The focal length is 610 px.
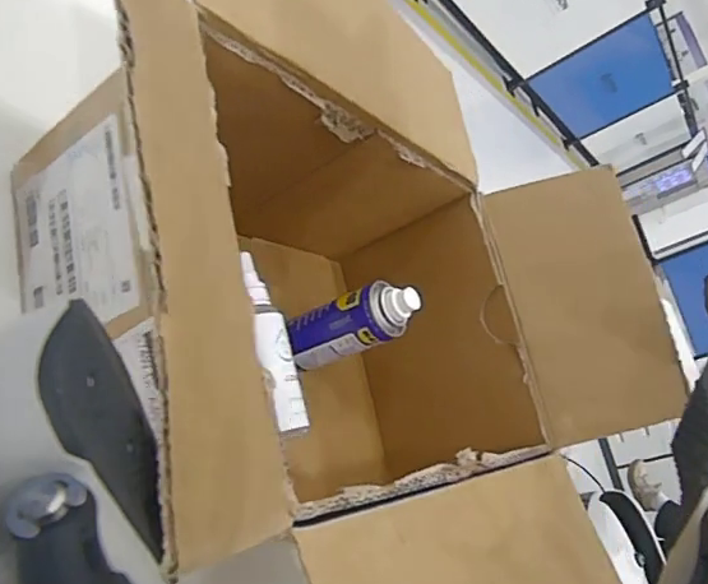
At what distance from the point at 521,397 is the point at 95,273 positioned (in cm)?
34.3

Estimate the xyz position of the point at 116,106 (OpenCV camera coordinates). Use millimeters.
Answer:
(-115, -90, 307)

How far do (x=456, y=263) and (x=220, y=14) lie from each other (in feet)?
0.995

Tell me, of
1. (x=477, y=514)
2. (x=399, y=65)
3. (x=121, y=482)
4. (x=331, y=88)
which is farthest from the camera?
(x=399, y=65)

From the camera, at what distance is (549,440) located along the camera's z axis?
0.480 m

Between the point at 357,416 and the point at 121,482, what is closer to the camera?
the point at 121,482

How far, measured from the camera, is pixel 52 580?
7.2 cm

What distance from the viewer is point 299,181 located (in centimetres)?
45.4

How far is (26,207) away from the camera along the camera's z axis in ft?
1.151

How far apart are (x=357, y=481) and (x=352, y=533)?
0.893ft

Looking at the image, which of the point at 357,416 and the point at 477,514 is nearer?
the point at 477,514

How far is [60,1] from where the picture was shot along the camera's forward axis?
1.433ft

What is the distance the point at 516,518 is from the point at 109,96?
1.031ft

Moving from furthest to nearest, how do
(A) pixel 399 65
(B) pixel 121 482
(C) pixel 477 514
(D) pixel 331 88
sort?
1. (A) pixel 399 65
2. (D) pixel 331 88
3. (C) pixel 477 514
4. (B) pixel 121 482

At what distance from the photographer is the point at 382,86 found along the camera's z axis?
0.430 meters

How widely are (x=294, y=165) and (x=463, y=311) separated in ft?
0.662

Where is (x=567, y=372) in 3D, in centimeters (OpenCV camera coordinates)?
(17.8, 6.7, 49.5)

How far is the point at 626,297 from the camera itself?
0.502 meters

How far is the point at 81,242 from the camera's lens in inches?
12.28

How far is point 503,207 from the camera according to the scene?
0.540 meters

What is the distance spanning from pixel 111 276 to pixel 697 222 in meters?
6.177

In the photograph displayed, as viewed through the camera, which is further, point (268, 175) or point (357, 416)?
point (357, 416)

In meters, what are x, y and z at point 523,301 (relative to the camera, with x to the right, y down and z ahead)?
(0.147, 0.008, 0.517)
